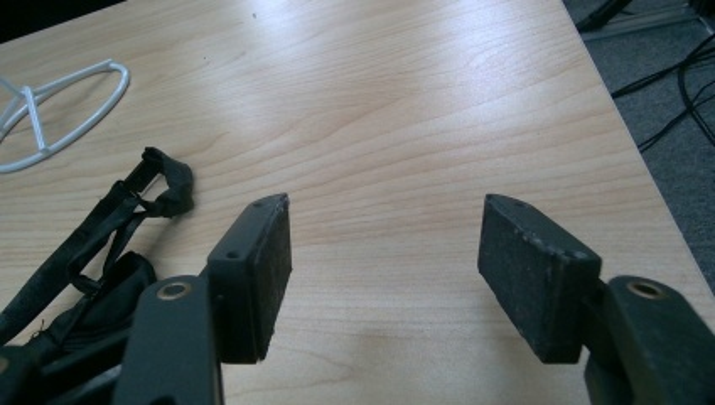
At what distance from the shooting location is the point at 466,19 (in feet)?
0.716

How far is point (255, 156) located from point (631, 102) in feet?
3.699

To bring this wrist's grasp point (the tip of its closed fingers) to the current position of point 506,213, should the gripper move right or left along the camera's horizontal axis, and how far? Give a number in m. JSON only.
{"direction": "right", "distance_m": 0.027}

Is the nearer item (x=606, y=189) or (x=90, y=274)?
(x=606, y=189)

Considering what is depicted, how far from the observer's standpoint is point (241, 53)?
0.934ft

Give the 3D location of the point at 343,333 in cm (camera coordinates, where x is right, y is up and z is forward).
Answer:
(-0.5, -4.6, 12.7)

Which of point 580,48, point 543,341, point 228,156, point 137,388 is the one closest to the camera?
point 137,388

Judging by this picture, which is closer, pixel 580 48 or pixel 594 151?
pixel 594 151

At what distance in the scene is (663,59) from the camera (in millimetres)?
1017

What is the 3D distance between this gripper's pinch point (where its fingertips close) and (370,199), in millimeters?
46

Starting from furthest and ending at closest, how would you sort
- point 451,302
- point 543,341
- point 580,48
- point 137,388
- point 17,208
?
point 17,208, point 580,48, point 451,302, point 543,341, point 137,388

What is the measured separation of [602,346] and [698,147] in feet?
3.546

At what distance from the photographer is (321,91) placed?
0.715 ft

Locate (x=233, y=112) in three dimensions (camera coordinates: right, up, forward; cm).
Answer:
(-7.9, 5.8, 23.6)

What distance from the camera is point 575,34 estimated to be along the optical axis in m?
0.180

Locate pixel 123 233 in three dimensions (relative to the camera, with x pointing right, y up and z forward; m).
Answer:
(-0.104, -0.014, 0.163)

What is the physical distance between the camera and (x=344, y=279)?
0.457 ft

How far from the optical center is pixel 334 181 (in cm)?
17.1

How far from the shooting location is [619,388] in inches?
2.39

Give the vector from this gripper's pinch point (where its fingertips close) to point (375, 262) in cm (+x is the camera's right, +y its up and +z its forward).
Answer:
(-0.2, -1.6, 2.7)

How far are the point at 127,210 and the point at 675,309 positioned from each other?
0.626 feet

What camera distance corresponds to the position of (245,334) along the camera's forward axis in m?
0.073

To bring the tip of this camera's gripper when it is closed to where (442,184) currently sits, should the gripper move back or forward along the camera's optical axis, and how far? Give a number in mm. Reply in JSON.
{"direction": "forward", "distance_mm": 39}

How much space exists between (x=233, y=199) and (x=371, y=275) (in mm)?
87

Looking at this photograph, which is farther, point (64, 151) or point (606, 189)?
point (64, 151)

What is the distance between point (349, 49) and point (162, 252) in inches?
6.45

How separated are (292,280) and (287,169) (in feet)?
0.206
